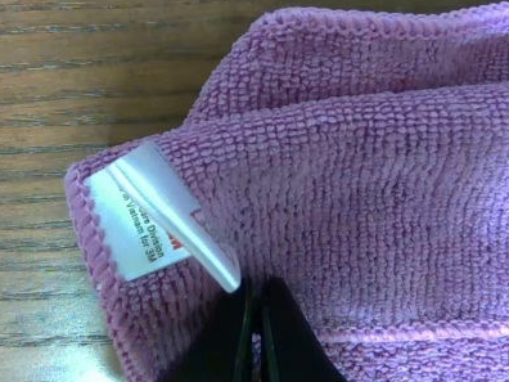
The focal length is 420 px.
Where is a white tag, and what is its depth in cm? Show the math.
Pixel: (145, 251)
Edges: (90, 193), (159, 268)
Size in pixels = sqrt((159 - 90)**2 + (268 - 193)**2) = 102 px
Actual size ~ 1.9 cm
Distance = focal length * actual size / size in pixels = 420 * 1.9 / 102 = 7.8 cm
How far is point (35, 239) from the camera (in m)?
0.096
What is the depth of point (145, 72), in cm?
9.4
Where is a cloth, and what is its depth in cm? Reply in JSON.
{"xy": [414, 154], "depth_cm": 8.3}
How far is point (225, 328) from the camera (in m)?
0.068
